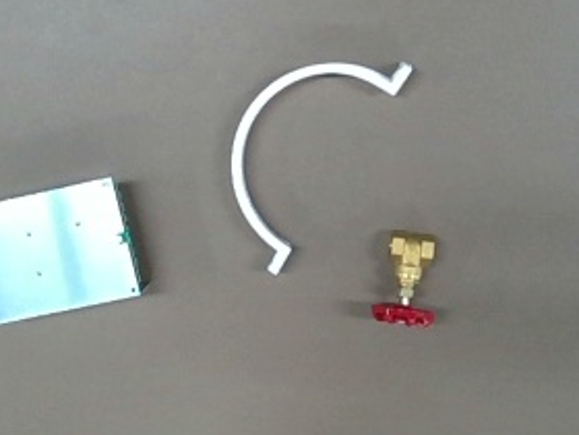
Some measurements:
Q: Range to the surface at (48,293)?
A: About 656 mm.
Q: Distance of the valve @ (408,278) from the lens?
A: It's about 648 mm away.
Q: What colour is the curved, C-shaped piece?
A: White
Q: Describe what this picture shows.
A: A brass valve with a red handle, a white curved C-shaped piece and a partly visible flat metal box lie on a plain brownish-grey surface.
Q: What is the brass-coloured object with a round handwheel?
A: A valve
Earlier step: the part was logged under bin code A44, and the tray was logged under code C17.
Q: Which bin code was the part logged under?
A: A44
